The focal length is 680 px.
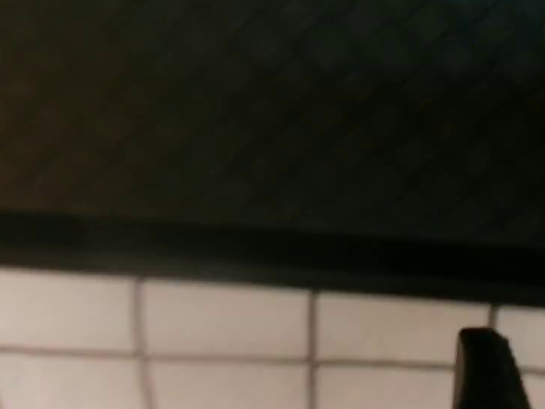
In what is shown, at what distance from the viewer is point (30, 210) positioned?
18.5 centimetres

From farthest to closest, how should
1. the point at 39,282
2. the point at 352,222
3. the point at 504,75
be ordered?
the point at 39,282
the point at 352,222
the point at 504,75

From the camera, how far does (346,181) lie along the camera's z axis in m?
0.164

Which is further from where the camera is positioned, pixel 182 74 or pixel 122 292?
pixel 122 292

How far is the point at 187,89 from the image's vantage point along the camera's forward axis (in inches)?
6.46

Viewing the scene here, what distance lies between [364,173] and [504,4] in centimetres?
5.0

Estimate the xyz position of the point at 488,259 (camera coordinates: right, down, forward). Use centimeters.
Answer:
(5.3, 1.4, 16.4)

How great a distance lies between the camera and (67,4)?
16.2 cm

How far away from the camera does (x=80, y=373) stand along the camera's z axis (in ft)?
0.662

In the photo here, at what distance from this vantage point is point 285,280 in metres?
0.178

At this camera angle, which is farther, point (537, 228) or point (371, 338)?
point (371, 338)

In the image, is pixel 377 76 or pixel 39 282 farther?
pixel 39 282

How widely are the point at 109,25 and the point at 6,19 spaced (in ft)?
0.080

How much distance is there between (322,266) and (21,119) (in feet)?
0.267

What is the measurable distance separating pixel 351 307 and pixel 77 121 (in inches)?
3.24

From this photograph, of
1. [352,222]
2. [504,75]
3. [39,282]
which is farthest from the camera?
[39,282]

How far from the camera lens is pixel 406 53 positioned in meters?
0.150

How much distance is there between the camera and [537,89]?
0.147 metres

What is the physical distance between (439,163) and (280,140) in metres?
0.038

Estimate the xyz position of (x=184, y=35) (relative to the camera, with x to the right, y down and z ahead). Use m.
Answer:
(-0.020, -0.038, 0.159)

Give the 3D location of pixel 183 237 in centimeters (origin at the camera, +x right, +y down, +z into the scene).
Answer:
(-2.3, 0.9, 17.9)

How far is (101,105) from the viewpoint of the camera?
0.558 feet

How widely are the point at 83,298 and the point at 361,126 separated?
0.090 m
